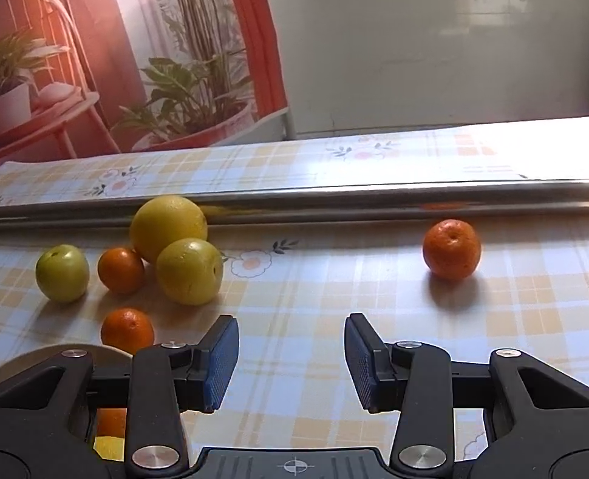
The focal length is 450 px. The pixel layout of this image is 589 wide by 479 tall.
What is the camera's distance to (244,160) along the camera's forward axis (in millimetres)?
480

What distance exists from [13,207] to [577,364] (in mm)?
538

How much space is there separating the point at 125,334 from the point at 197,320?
0.054 metres

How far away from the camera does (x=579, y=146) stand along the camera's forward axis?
0.393 meters

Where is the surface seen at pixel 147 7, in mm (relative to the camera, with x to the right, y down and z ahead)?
(-340, -532, 913)

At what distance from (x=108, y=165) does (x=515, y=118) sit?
1.322 m

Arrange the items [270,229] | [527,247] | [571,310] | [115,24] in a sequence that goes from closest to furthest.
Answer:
[571,310] < [527,247] < [270,229] < [115,24]

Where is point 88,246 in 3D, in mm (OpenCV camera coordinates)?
(-196, 8, 402)

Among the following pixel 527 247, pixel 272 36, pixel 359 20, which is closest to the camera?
pixel 527 247

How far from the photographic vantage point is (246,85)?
1160mm

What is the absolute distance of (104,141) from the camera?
3.288 feet

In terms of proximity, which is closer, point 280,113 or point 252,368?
point 252,368

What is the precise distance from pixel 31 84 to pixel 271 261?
32.34 inches

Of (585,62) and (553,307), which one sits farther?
(585,62)

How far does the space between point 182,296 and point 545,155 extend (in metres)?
0.354

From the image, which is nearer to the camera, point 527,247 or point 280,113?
point 527,247

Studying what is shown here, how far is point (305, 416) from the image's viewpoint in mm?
242

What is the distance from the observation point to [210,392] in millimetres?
99

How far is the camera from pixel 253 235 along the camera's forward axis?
0.372m

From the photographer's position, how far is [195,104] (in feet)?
3.612

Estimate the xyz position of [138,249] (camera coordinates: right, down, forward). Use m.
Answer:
(-0.121, 0.008, 0.338)

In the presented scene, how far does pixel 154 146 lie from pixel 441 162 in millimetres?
857

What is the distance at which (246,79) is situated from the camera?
115.0 cm
